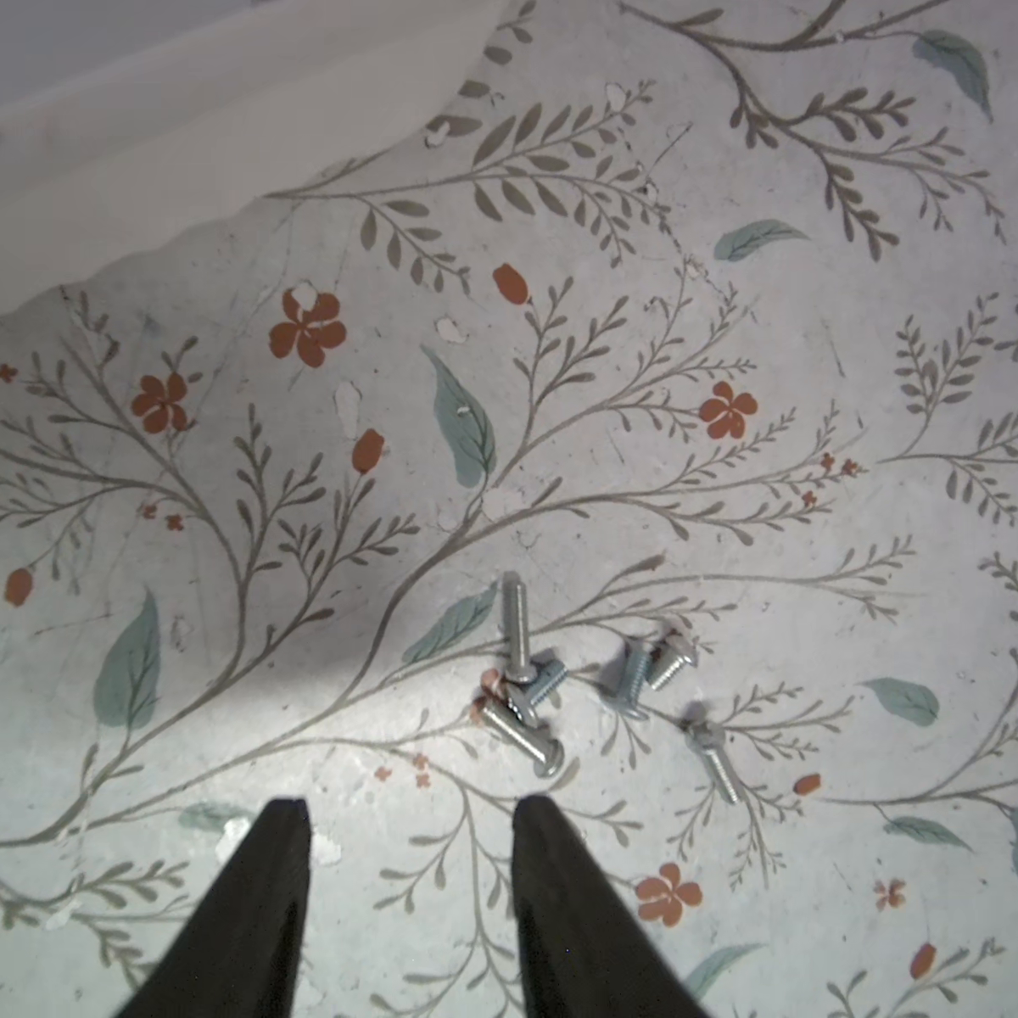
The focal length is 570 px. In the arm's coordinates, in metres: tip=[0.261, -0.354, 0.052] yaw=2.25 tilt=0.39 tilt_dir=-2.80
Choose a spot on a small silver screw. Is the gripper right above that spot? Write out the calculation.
Small silver screw: pixel (530, 740)
Spot straight below the gripper: (402, 710)
Gap right in the picture: about 0.031 m
Gap up in the picture: about -0.007 m
Picture right, in the arm's axes = (cos(yaw), sin(yaw)) = (cos(2.25), sin(2.25)) = (-0.628, 0.778)
Picture up, in the arm's axes = (-sin(yaw), cos(yaw)) = (-0.778, -0.628)
Move = gap right * picture right + gap up * picture up = 0.031 * (-0.628, 0.778) + (-0.007) * (-0.778, -0.628) = (-0.014, 0.029) m
Goal = tip + move = (0.261, -0.354) + (-0.014, 0.029) = (0.247, -0.325) m
Length of the move = sqrt((-0.014)^2 + 0.029^2) = 0.032 m
Lined up (within 0.02 m)? 0.032 >= 0.02, so no
